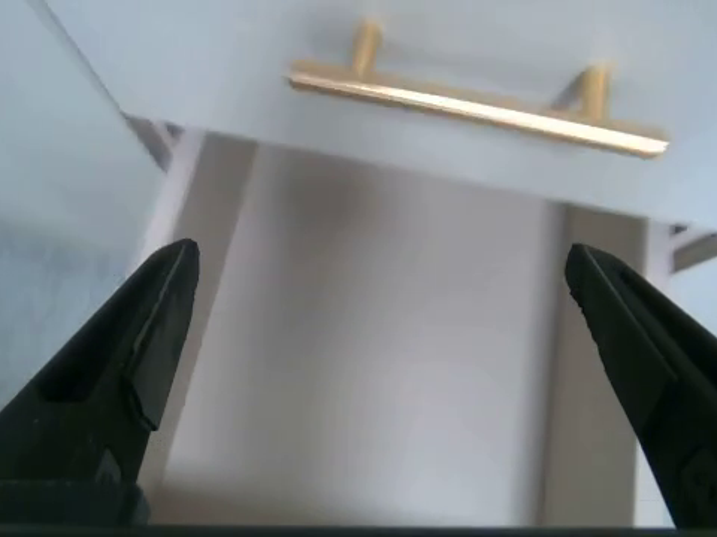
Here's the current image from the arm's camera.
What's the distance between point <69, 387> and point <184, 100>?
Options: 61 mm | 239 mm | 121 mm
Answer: 239 mm
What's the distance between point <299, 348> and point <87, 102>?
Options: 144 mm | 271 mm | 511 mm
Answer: 271 mm
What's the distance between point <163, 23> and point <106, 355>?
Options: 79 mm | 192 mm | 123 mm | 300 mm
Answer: 192 mm
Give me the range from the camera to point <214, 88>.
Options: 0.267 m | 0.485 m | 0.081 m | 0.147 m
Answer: 0.267 m
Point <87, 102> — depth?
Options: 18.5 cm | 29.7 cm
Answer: 29.7 cm
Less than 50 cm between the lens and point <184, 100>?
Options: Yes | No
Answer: Yes
